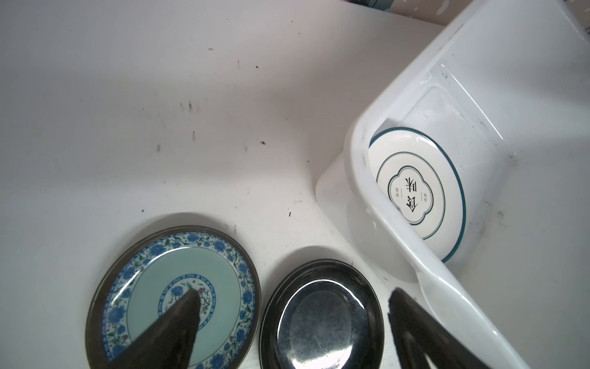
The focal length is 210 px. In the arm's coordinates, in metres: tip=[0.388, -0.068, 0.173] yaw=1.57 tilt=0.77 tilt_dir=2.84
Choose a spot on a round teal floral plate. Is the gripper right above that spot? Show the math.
Round teal floral plate: pixel (187, 258)
Where the gripper would land: (255, 265)
Error right in the picture ~ -0.070 m
Error up in the picture ~ 0.008 m
Picture right, in the arm's axes = (cos(yaw), sin(yaw)) = (cos(1.57), sin(1.57)) = (0.001, 1.000)
Picture up, in the arm's axes = (-sin(yaw), cos(yaw)) = (-1.000, 0.001)
Move = error right * picture right + error up * picture up = -0.070 * (0.001, 1.000) + 0.008 * (-1.000, 0.001) = (-0.008, -0.070) m
Target = tip + move = (0.388, -0.068) + (-0.008, -0.070) = (0.380, -0.138) m
Distance to move = sqrt((-0.008)**2 + (-0.070)**2) = 0.070 m
Lined up (within 0.02 m)? 0.070 >= 0.02, so no
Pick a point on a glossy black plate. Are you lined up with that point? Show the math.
Glossy black plate: pixel (322, 320)
Where the gripper would land: (255, 265)
Error right in the picture ~ 0.084 m
Error up in the picture ~ -0.062 m
Picture right, in the arm's axes = (cos(yaw), sin(yaw)) = (cos(1.57), sin(1.57)) = (0.001, 1.000)
Picture up, in the arm's axes = (-sin(yaw), cos(yaw)) = (-1.000, 0.001)
Move = error right * picture right + error up * picture up = 0.084 * (0.001, 1.000) + (-0.062) * (-1.000, 0.001) = (0.062, 0.084) m
Target = tip + move = (0.388, -0.068) + (0.062, 0.084) = (0.450, 0.016) m
Distance to move = sqrt(0.062**2 + 0.084**2) = 0.104 m
Lined up (within 0.02 m)? 0.104 >= 0.02, so no
